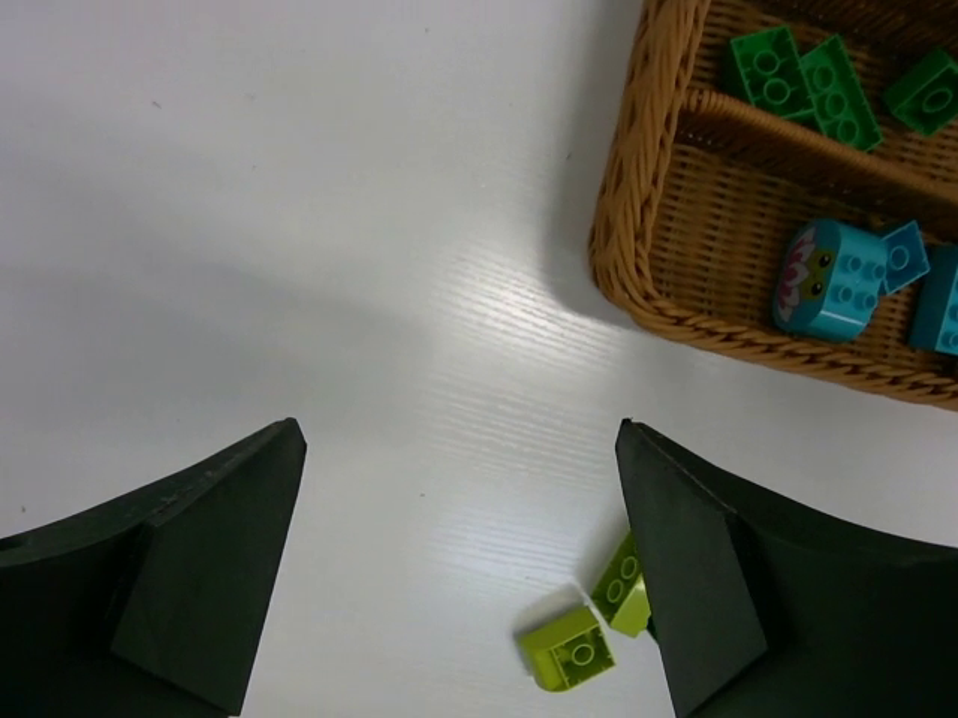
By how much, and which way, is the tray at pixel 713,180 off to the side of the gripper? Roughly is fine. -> That's 13 cm right.
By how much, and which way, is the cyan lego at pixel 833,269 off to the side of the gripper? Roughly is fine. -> That's 19 cm right.
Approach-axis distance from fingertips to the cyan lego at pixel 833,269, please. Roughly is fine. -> The cyan lego at pixel 833,269 is 14 cm ahead.
